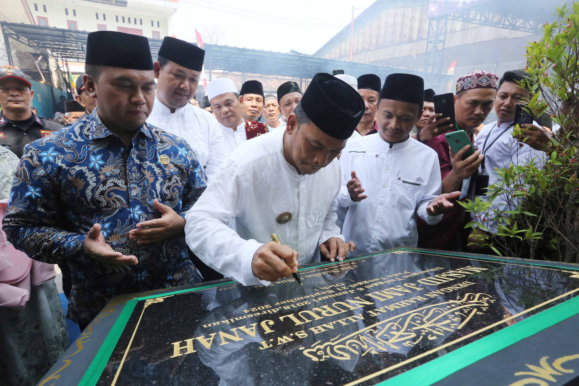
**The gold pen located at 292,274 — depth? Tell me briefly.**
1.042 metres.

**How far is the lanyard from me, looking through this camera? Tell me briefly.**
Roughly 1.821 metres from the viewpoint.

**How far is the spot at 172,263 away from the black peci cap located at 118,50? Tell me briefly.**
0.645 metres

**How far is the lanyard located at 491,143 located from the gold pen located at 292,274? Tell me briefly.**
Approximately 1.302 metres.

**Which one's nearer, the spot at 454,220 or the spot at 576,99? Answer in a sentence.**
The nearer one is the spot at 576,99.

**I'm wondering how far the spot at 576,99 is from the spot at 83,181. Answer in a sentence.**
My estimate is 1.485 metres.

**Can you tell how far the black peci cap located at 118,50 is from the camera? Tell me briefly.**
Approximately 1.104 metres.

